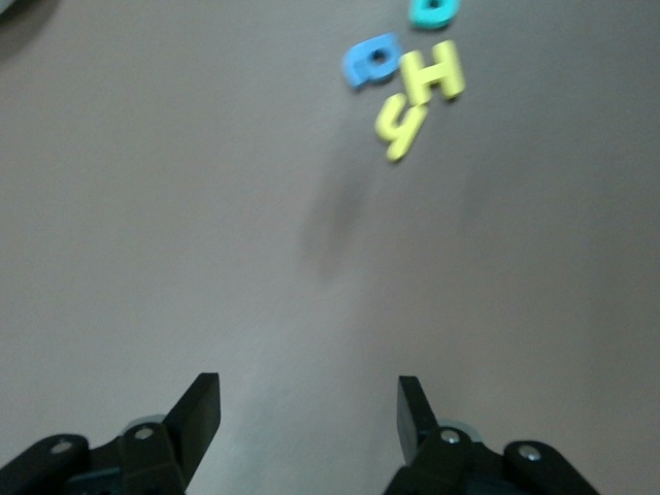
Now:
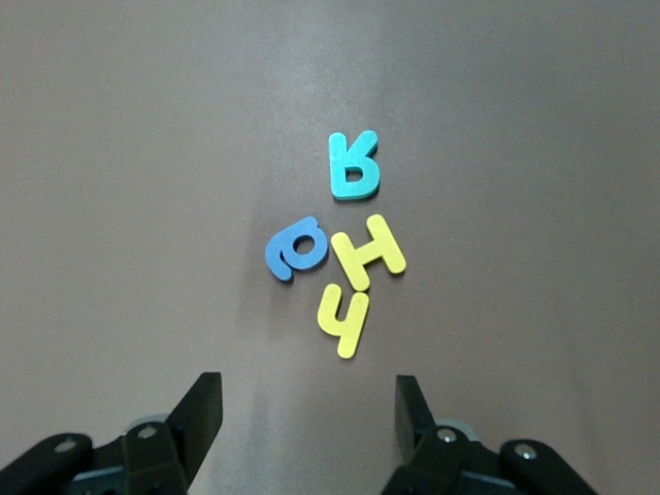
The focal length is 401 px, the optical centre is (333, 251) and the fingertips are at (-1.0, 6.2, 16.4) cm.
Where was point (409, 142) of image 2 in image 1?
out of view
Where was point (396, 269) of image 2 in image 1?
[452, 92]
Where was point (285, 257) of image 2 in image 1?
[358, 67]
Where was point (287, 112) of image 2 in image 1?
out of view
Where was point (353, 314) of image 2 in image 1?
[407, 124]
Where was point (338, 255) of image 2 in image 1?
[404, 72]
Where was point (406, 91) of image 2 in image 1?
out of view
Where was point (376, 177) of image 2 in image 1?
[452, 8]
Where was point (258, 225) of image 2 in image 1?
[341, 35]
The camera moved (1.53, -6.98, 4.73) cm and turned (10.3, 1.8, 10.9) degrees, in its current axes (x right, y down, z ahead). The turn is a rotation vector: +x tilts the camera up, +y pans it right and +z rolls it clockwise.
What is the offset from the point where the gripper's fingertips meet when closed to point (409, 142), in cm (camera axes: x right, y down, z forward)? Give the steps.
Match in image 1: out of view, so can't triangulate
Estimated depth ≈ 21.2 cm
Right of the camera = (x - centre x) × depth / focal length = (409 - 333) × 21.2 / 401 = 4.0 cm
Down from the camera = (y - centre y) × depth / focal length = (142 - 251) × 21.2 / 401 = -5.8 cm
From the fingertips = (right, down, depth) - fingertips = (4.0, -5.8, 21.2) - (-1.0, 6.2, 16.4) = (5.0, -12.0, 4.8) cm
Between the fingers? no
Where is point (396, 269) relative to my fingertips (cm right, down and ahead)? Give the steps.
Match in image 1: (452, 92)
Lens distortion: small
With the camera's turn undone = (452, 92) rotated by (-10.3, -1.8, -10.9) degrees = (409, 154)
Parallax in y = 154 - 269 = -115 px
Pixels from centre = 154 - 251 = -97 px
Depth = (focal length × move down - pixels from centre × move ahead) / parallax = (401 × (-6.98) - (-97) × 4.73) / (-115) = (-2798.98 - (-458.81)) / (-115) = -2340.17 / (-115) = 20.3 cm
Right of the camera = (x - centre x) × depth / focal length = (396 - 333) × 20.3 / 401 = 3.2 cm
Down from the camera = (y - centre y) × depth / focal length = (269 - 251) × 20.3 / 401 = 0.9 cm
From the fingertips = (right, down, depth) - fingertips = (3.2, 0.9, 20.3) - (-1.0, 6.2, 16.4) = (4.2, -5.3, 3.9) cm
Between the fingers? no
